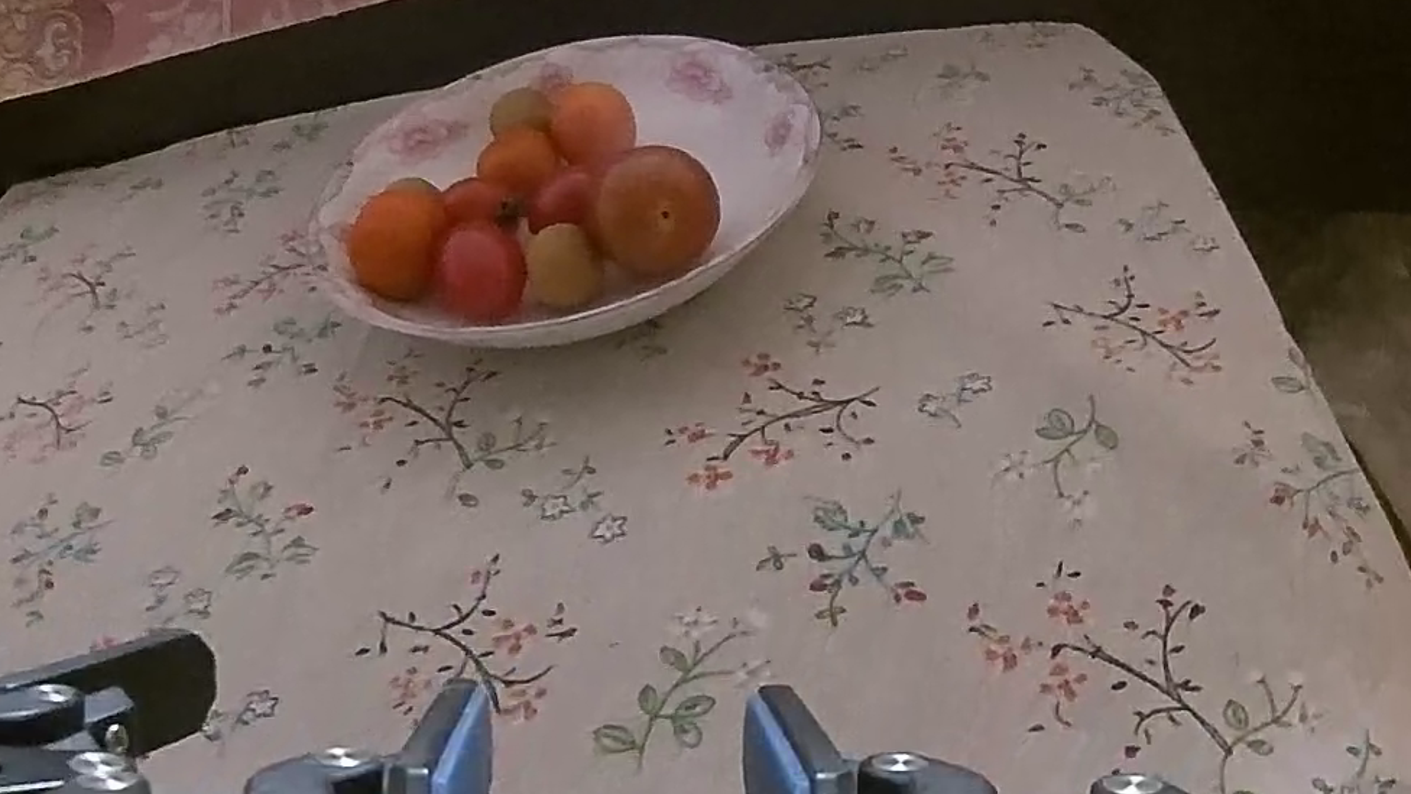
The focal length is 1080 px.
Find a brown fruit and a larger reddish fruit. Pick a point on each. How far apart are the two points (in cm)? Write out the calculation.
Brown fruit: pixel (567, 274), depth ≈ 33.5 cm
Larger reddish fruit: pixel (655, 201), depth ≈ 32.5 cm
Difference in the image plane ≈ 3.4 cm
Depth difference = 33.5 − 32.5 = 1.0 cm
Total distance = √(difference in the image plane² + depth difference²) = √(3.4² + 1.0²) = 3.5 cm
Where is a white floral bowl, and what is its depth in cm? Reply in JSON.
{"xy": [719, 104], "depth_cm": 39.5}
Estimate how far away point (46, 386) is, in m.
0.397
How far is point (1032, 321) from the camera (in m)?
0.306
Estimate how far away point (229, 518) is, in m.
0.326
